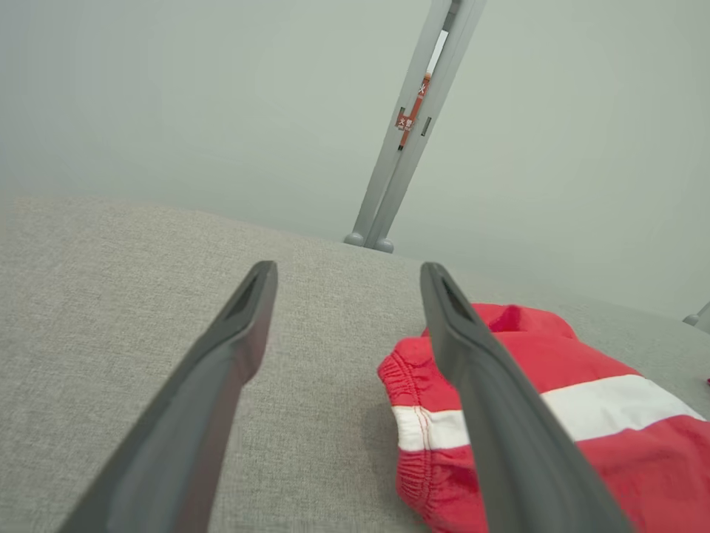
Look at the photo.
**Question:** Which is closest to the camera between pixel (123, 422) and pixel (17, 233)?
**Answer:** pixel (123, 422)

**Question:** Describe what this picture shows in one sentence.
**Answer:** Two dark gripper fingers reach over a grey fabric-like surface, with a red and white striped piece of clothing on the right and a pale wall with a metal strip behind.

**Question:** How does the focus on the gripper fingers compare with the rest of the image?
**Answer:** The fingers are blurrier.

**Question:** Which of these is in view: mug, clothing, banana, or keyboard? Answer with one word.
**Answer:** Clothing

